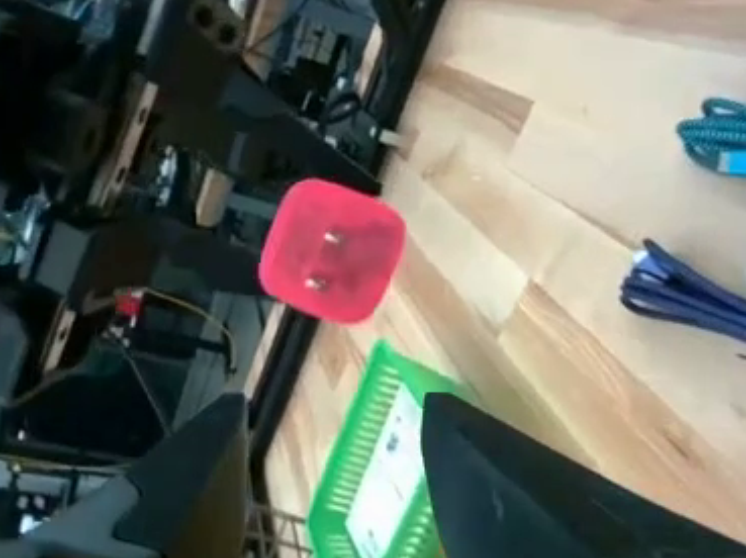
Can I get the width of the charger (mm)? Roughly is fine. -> 35 mm
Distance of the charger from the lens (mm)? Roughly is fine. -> 173 mm
